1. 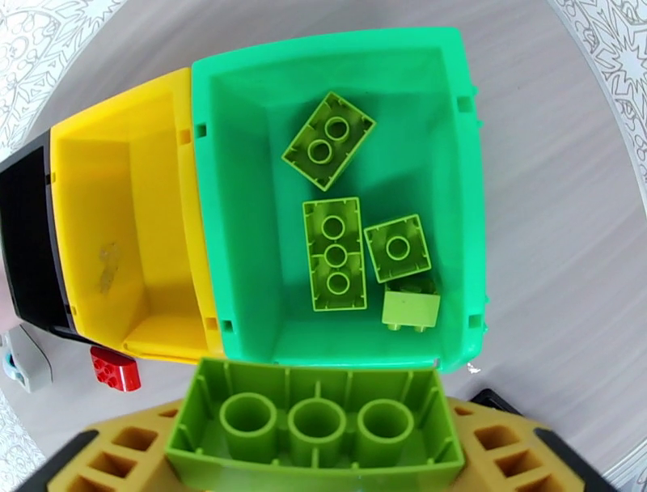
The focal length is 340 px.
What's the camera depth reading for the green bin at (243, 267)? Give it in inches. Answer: about 6.3 in
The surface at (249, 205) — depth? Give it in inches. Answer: about 6.8 in
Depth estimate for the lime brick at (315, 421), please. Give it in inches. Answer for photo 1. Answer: about 2.7 in
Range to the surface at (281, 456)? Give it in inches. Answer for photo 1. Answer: about 2.6 in
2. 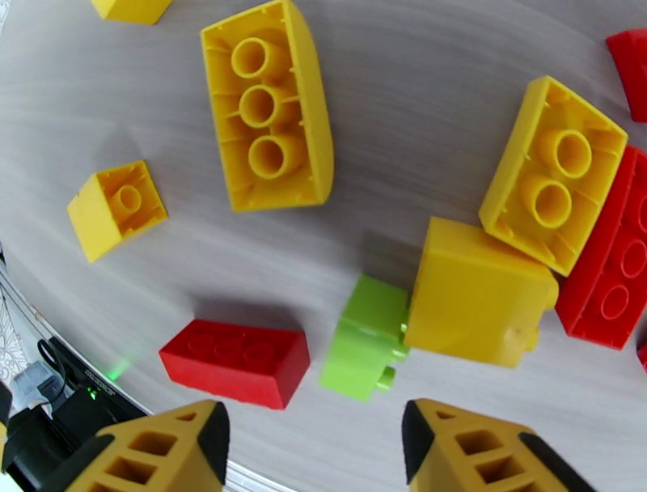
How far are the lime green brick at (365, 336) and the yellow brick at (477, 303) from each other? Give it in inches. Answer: about 1.3 in
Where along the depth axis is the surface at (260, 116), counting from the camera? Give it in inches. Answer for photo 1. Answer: about 7.7 in
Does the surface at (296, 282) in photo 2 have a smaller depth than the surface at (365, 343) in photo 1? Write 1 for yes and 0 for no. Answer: 1
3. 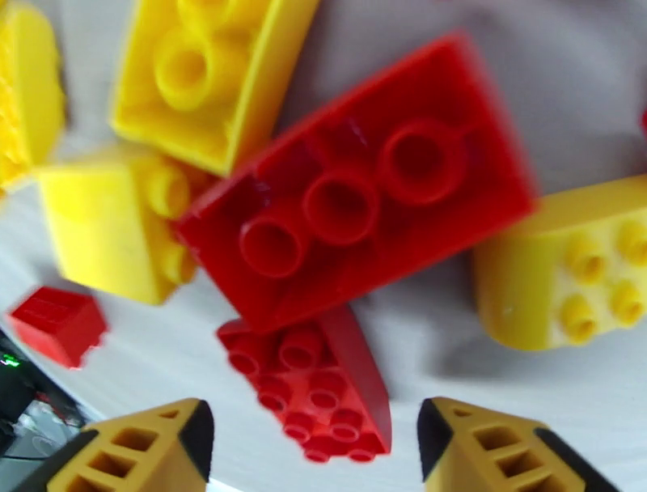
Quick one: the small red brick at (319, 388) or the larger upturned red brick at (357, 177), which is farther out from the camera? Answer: the small red brick
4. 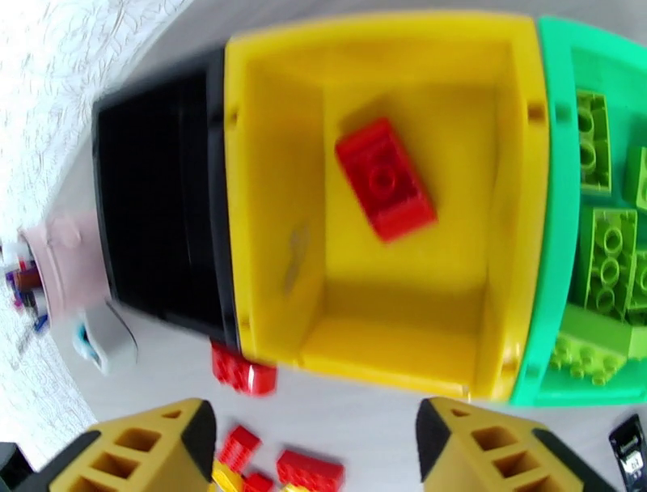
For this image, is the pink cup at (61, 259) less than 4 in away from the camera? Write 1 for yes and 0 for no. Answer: 0
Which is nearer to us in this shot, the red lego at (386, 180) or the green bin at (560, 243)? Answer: the green bin
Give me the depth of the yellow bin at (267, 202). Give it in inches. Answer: about 5.7 in
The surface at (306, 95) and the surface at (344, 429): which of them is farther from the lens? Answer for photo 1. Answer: the surface at (306, 95)
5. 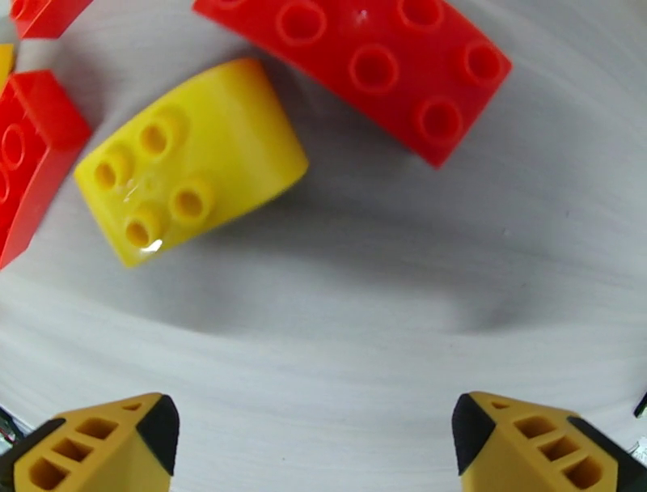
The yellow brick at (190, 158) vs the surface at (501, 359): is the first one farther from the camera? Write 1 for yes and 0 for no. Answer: 0
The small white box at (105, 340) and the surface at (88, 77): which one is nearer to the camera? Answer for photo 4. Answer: the surface at (88, 77)
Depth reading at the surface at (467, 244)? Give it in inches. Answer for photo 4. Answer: about 6.8 in
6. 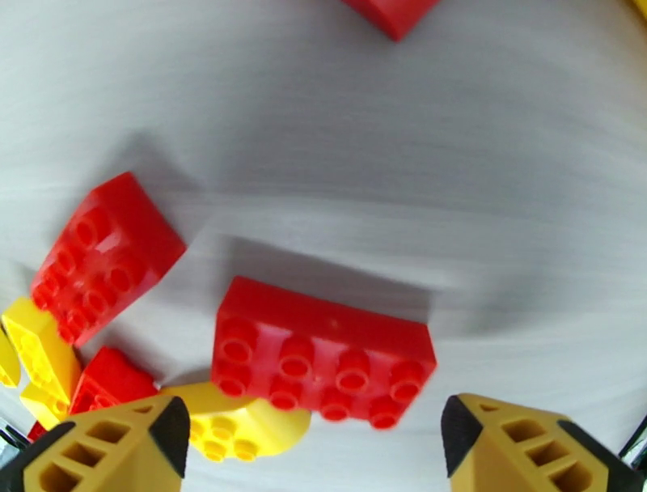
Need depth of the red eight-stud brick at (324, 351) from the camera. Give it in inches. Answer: about 3.5 in
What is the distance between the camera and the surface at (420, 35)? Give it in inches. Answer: about 2.6 in
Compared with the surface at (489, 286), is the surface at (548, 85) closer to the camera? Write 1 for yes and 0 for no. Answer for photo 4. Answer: 1
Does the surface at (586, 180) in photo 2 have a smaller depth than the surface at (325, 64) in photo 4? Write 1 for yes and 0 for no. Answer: 1
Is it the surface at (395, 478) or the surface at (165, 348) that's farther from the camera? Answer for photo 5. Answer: the surface at (395, 478)
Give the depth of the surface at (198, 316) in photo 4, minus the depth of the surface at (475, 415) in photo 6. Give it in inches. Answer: 5.7 in
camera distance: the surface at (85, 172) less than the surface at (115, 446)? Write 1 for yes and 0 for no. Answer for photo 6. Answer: 0
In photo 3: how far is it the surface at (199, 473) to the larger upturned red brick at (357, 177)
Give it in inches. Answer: about 3.4 in
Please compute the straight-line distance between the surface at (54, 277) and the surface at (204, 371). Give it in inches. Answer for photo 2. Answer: about 8.0 in
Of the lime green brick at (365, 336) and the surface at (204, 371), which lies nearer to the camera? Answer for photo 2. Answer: the lime green brick at (365, 336)
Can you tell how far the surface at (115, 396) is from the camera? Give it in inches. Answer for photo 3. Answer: about 6.8 in
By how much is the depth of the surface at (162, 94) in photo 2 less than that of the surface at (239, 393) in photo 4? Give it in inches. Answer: 6.3 in
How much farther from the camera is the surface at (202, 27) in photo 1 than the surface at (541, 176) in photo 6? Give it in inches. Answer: 4.9 in
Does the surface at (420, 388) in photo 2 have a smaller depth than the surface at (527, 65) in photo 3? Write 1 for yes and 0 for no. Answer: 0
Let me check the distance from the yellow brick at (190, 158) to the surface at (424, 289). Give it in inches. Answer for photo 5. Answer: about 3.0 in
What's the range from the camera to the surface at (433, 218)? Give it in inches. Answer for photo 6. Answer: about 3.4 in
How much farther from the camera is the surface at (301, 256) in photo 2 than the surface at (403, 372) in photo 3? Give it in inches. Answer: 1.2 in
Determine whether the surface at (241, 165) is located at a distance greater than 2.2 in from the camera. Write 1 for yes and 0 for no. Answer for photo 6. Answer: 1
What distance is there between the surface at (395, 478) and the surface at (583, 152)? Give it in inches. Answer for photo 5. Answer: about 7.4 in
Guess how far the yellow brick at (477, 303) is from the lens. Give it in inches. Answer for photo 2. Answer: about 3.3 in
